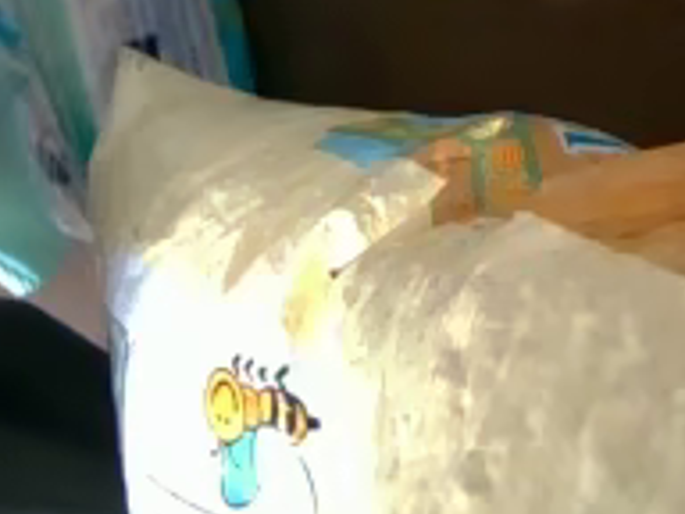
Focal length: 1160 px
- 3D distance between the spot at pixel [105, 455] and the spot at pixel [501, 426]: 105 mm
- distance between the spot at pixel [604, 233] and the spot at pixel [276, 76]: 120 mm
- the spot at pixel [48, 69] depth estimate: 204 mm
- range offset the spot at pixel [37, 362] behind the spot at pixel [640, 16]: 75 mm
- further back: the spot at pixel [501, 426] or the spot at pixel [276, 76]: The spot at pixel [276, 76]
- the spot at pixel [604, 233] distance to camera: 84 mm
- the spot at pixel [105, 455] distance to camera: 171 mm
